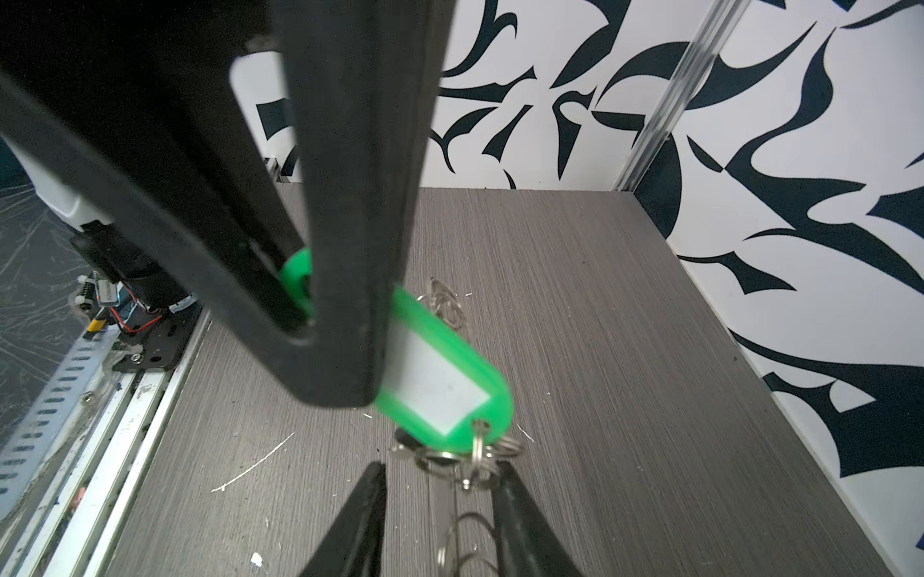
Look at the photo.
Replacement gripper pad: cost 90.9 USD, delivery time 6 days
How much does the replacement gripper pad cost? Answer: The replacement gripper pad costs 90.9 USD.
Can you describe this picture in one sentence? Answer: A green plastic tag with a blank white label and metal rings hangs in front of dark gripper parts, above a brown wood-grain surface with black-and-white patterned walls behind it.
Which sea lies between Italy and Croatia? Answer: The Adriatic Sea
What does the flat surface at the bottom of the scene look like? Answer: It is a greyish-brown surface with a wood-grain look and a few pale marks.
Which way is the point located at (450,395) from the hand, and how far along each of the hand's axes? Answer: right by 0.3 cm, then up by 4.5 cm, then back by 1.6 cm
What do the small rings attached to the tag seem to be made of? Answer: Shiny metal, probably steel
